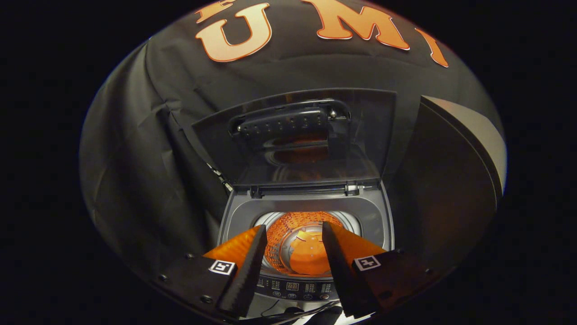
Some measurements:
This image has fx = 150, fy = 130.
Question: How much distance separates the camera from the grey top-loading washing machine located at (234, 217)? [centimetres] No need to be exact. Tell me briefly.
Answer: 34 centimeters from the camera.

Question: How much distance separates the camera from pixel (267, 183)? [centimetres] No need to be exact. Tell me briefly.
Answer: 33 centimeters from the camera.

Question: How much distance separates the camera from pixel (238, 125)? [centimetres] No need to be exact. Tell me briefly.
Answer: 21 centimeters from the camera.

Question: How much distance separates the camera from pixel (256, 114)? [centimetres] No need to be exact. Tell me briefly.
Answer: 20 centimeters from the camera.

